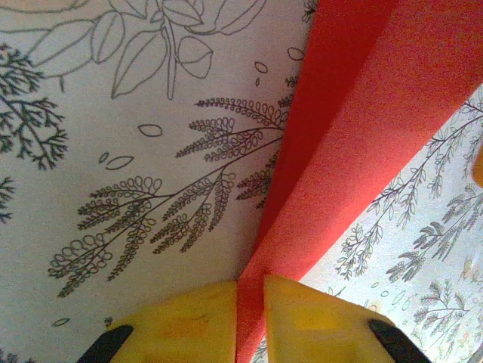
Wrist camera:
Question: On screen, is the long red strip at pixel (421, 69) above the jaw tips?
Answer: yes

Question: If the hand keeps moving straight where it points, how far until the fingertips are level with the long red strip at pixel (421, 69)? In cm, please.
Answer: 2.4 centimeters

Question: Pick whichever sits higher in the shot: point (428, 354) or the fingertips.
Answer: the fingertips

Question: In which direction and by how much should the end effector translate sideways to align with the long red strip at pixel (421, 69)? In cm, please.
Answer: right by 5.2 centimeters

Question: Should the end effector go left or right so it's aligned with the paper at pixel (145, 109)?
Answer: left

